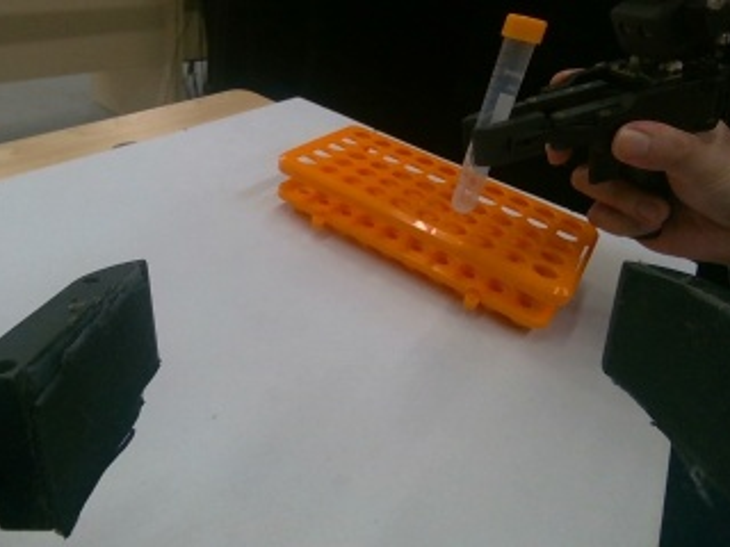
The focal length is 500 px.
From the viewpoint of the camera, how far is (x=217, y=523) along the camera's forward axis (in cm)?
21.3

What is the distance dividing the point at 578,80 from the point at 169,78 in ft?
5.741

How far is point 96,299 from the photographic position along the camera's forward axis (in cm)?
7.5

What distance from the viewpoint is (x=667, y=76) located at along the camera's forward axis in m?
0.272

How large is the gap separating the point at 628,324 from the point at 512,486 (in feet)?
0.655

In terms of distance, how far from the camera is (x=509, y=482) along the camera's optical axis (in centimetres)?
26.5

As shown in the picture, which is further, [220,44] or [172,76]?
[172,76]

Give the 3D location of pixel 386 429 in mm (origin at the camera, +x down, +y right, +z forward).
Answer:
(86, 11, 273)

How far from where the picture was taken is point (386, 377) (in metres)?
0.303

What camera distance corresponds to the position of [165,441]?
237mm

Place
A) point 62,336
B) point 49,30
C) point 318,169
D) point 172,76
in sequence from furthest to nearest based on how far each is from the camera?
1. point 172,76
2. point 49,30
3. point 318,169
4. point 62,336

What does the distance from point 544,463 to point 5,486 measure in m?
0.272

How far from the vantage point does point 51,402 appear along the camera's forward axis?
6.1cm

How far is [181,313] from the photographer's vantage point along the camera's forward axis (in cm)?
30.7

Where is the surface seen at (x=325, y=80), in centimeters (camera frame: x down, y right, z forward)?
(-53.2, -11.2, 136.1)

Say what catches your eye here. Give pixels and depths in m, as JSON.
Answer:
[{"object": "orange rack", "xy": [416, 210], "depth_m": 0.374}, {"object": "tube", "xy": [491, 108], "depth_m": 0.288}]

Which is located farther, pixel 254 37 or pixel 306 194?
pixel 254 37

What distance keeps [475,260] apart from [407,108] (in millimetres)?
957
